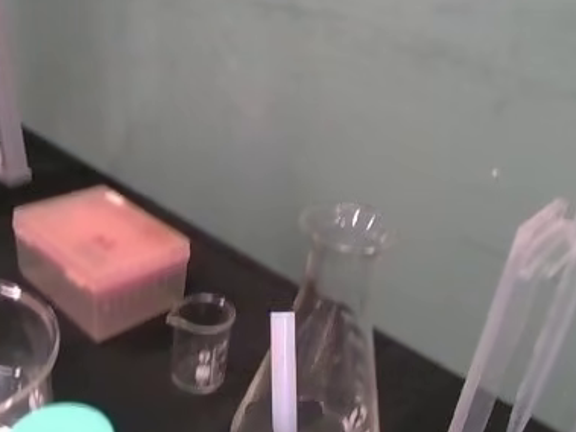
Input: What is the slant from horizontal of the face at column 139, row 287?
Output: 88°
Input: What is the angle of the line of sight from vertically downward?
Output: 64°
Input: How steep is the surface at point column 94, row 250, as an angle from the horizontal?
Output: 2°
